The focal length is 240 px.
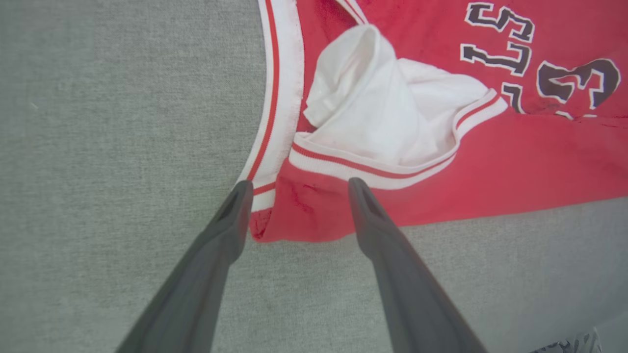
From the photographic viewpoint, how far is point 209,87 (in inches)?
5.59

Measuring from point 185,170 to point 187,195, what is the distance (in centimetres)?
1.4

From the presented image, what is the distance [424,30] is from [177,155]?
17.9 centimetres

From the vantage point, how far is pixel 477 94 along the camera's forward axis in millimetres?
158

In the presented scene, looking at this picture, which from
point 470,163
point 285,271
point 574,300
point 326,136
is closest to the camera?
point 326,136

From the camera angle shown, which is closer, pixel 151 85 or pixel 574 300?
pixel 151 85

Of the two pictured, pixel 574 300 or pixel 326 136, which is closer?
pixel 326 136

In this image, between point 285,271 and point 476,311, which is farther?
point 476,311

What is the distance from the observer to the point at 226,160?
0.464 ft

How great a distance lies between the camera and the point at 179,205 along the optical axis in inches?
5.36

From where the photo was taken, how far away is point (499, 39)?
0.574 ft

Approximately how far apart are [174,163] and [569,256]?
32.0 centimetres

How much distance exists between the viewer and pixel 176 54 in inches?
5.53

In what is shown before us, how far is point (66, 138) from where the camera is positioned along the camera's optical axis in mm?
128

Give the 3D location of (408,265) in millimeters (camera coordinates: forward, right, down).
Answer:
(65, 26, 27)

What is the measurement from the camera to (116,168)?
132mm

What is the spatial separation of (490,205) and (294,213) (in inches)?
5.80

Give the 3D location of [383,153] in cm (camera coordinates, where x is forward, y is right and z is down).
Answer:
(13.0, 3.8, -0.7)

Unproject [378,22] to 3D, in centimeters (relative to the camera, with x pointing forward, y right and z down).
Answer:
(15.7, 4.3, -9.5)

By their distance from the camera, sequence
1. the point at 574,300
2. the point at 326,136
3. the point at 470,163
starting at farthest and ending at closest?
the point at 574,300 > the point at 470,163 > the point at 326,136

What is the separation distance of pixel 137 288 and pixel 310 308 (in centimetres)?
10.3

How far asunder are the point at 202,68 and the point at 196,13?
0.117 feet

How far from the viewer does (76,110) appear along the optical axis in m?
0.130
